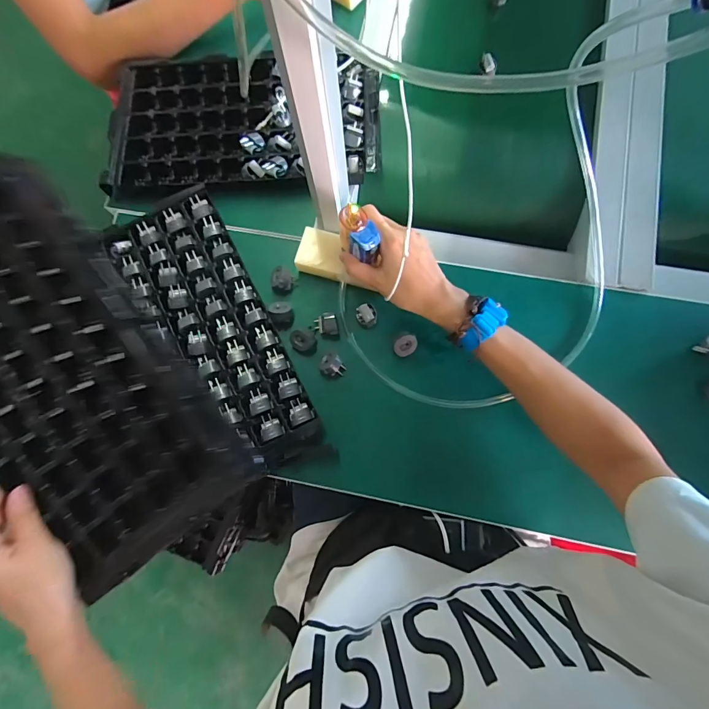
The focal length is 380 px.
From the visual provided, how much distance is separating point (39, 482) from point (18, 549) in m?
0.055

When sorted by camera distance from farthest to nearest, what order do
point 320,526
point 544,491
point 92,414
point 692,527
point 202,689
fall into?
point 202,689 > point 320,526 > point 544,491 > point 92,414 > point 692,527

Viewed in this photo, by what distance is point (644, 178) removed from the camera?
0.485 metres

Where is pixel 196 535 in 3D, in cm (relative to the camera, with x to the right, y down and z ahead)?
(-29.5, 33.7, 71.1)

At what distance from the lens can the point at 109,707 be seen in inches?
12.53

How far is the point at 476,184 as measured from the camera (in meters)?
0.513

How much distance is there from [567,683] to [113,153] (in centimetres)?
69.3

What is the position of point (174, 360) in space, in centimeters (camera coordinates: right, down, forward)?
(-15.1, 0.5, 32.0)

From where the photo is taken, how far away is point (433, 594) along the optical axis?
300 millimetres

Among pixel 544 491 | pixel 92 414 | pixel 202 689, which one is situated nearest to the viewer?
pixel 92 414

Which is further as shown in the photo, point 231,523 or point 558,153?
point 231,523

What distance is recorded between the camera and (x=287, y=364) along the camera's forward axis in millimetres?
447

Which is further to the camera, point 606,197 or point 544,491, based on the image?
point 606,197

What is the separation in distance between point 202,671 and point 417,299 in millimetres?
1228

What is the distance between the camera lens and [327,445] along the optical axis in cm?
44.0

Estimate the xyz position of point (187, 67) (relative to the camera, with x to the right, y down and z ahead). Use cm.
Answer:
(-23.3, -40.2, 53.4)

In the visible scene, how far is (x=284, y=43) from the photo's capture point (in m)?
0.256

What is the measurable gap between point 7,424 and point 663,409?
27.45 inches

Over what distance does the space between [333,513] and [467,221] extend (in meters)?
0.445

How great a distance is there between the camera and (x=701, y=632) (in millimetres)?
214

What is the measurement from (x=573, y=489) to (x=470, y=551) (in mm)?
129

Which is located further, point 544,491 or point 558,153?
point 558,153

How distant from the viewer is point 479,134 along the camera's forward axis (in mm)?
521
